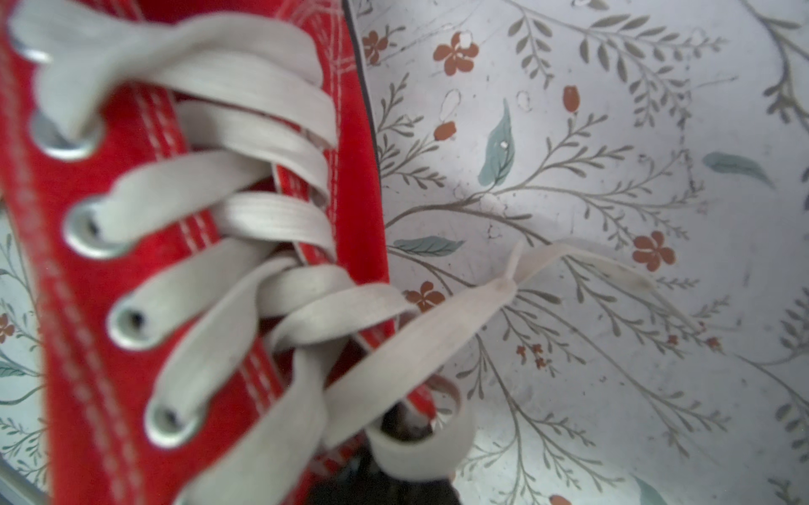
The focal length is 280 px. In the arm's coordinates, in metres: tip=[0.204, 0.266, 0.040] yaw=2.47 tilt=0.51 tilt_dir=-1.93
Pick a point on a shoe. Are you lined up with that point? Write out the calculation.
Shoe: at (189, 177)
Where the gripper would land: (402, 408)
Error right in the picture ≈ -0.034 m
Error up in the picture ≈ 0.062 m
Picture right, in the arm's axes = (cos(yaw), sin(yaw)) = (cos(2.47), sin(2.47)) = (-0.783, 0.622)
Picture up, in the arm's axes = (-sin(yaw), cos(yaw)) = (-0.622, -0.783)
Move = error right * picture right + error up * picture up = -0.034 * (-0.783, 0.622) + 0.062 * (-0.622, -0.783) = (-0.012, -0.070) m
New position = tip + move = (0.204, 0.266) + (-0.012, -0.070) = (0.192, 0.196) m
Distance to move = sqrt((-0.012)^2 + (-0.070)^2) = 0.071 m
Lined up (within 0.02 m)? 0.071 >= 0.02, so no
